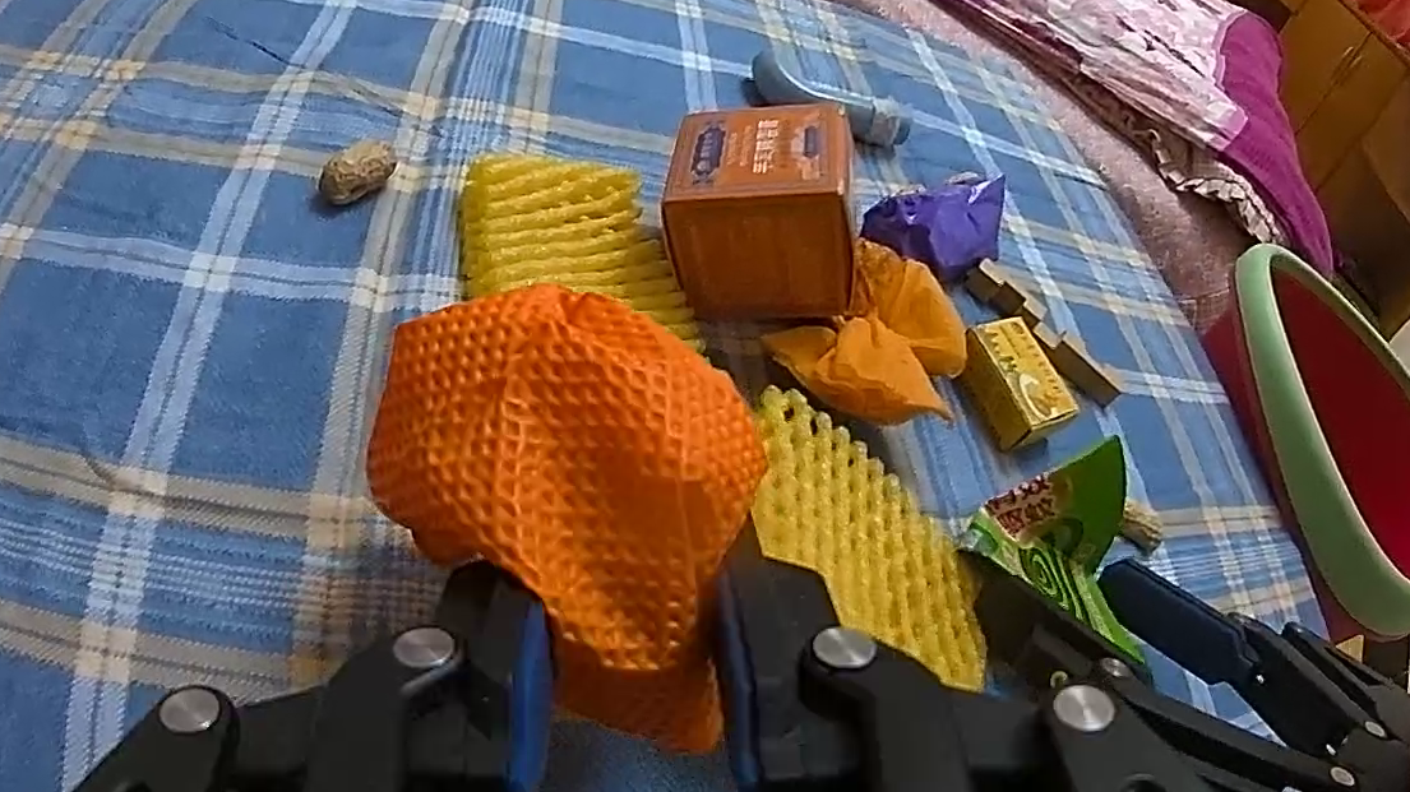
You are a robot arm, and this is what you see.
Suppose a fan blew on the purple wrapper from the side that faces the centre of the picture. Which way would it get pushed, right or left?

right

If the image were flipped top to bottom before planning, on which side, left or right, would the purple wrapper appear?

right

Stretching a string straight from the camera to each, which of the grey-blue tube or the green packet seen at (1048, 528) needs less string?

the green packet

